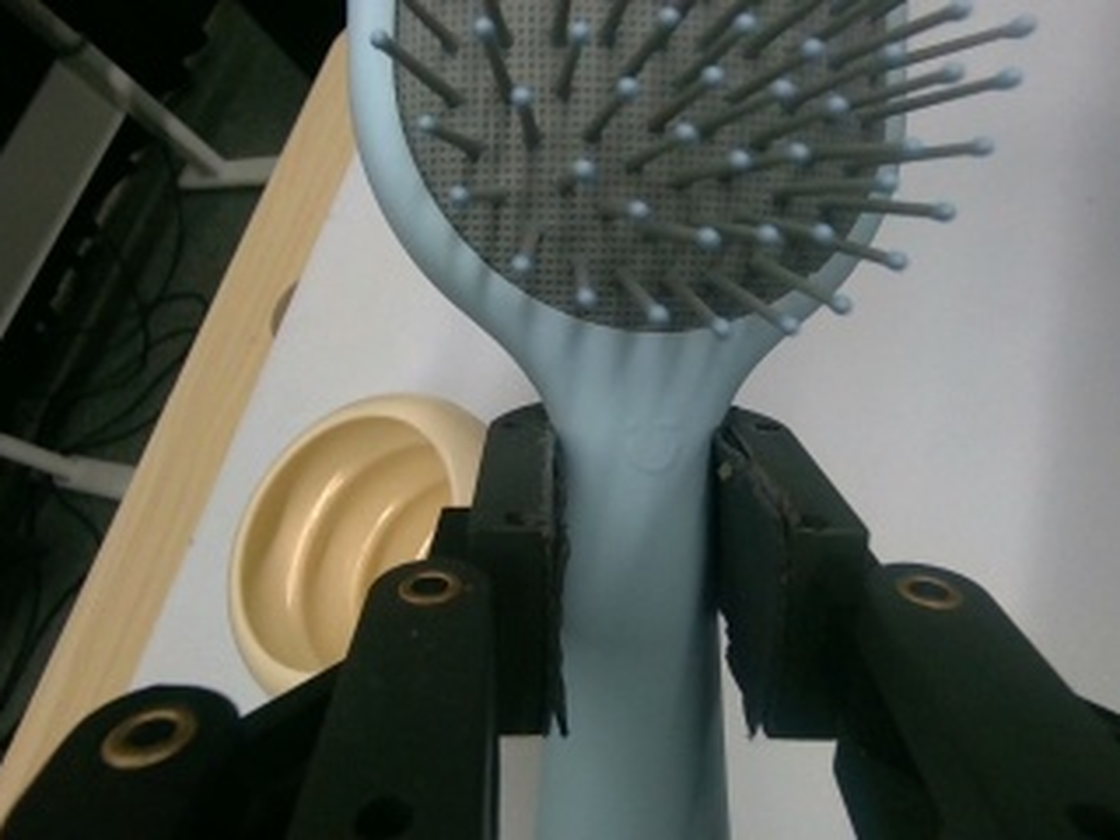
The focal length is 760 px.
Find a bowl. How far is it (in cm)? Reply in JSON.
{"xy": [351, 526], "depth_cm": 27.6}
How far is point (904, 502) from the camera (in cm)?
26.1
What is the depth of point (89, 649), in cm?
41.9
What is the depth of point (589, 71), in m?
0.084
